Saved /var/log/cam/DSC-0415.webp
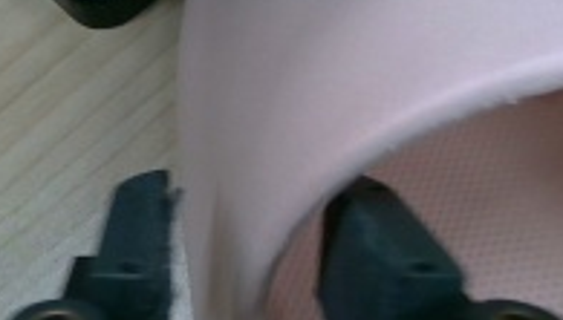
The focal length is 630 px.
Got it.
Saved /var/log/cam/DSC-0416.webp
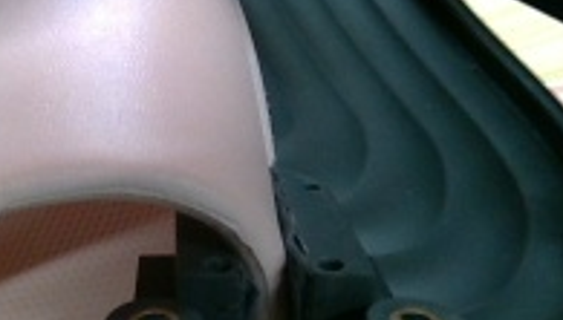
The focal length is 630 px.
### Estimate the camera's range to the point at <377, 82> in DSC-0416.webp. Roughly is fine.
240 millimeters

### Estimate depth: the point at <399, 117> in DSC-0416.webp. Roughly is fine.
236 millimeters

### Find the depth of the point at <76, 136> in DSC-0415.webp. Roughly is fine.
166 millimeters

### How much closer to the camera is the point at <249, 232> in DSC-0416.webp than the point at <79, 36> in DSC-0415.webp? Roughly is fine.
92 millimeters

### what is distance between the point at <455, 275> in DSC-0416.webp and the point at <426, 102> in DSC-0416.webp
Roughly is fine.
64 millimeters

